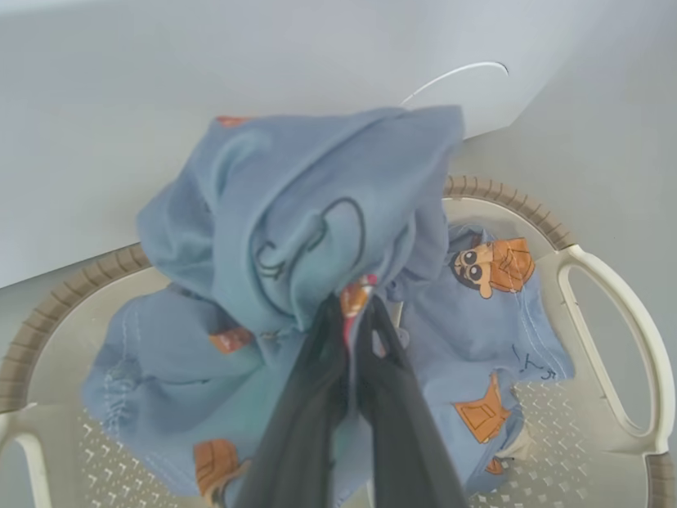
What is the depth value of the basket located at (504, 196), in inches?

8.9 in.

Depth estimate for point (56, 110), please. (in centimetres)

16.5 cm.

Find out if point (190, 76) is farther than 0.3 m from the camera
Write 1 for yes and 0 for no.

0

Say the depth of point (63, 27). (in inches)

5.7 in.

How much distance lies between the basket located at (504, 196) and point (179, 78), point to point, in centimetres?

17.9 cm.

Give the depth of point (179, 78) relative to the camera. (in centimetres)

17.1 cm.

